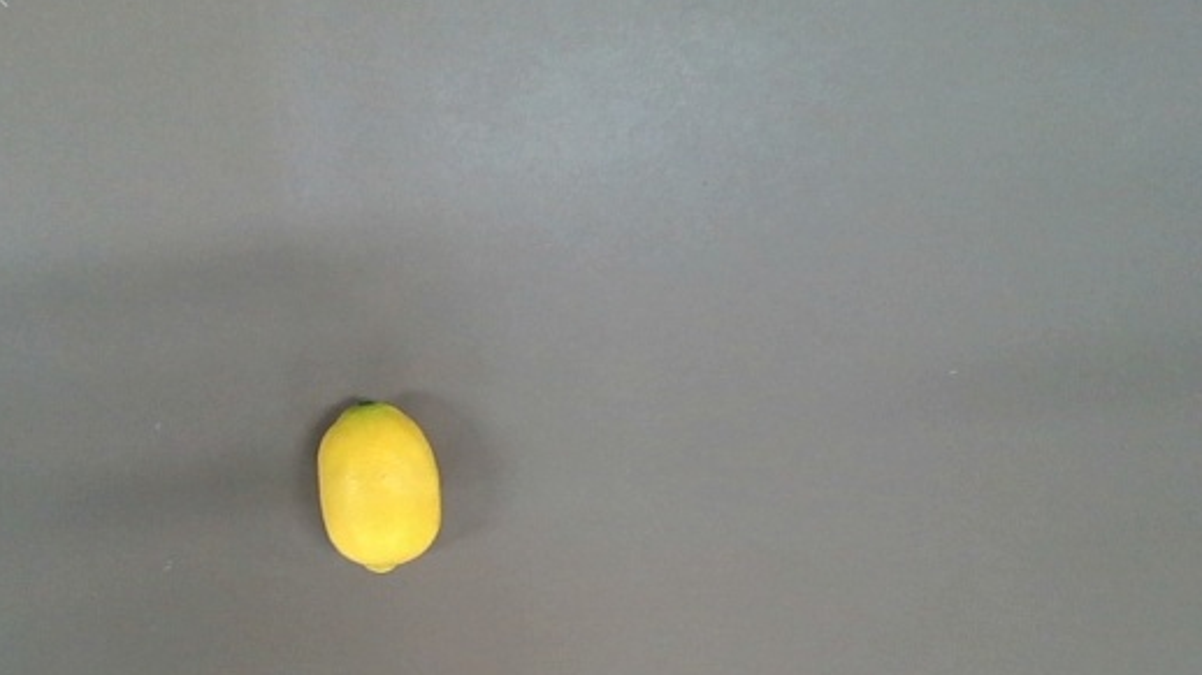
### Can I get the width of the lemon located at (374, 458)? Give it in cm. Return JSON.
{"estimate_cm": 6.0}

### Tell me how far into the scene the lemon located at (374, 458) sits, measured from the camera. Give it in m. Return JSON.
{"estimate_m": 0.448}

